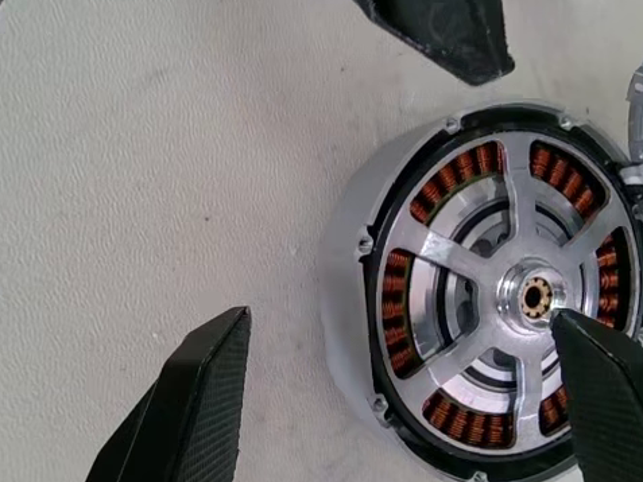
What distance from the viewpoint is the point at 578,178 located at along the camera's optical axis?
13.5cm

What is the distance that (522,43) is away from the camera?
169 mm

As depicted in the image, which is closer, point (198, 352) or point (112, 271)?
point (198, 352)

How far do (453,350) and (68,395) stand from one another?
91mm

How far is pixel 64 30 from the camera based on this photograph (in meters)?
0.124

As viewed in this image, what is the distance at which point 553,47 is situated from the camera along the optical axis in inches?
6.89

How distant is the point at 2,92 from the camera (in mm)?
119

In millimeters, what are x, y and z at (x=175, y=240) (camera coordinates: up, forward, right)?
(0, 131, -36)

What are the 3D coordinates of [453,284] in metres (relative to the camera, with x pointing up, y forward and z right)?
(-0.011, 0.129, 0.032)

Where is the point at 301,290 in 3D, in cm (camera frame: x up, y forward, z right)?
(-1.3, 13.8, -0.5)

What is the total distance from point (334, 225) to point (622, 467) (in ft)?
0.273

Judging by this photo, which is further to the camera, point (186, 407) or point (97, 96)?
point (97, 96)

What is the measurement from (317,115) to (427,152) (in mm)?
32

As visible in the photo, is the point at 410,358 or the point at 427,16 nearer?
the point at 427,16

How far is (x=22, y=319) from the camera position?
0.121 m

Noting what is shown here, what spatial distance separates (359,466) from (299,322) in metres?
0.044

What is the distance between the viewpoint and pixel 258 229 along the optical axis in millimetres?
135

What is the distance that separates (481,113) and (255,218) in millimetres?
62

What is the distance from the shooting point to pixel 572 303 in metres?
0.131

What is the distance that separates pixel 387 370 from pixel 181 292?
0.053 metres

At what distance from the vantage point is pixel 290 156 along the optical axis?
138 mm
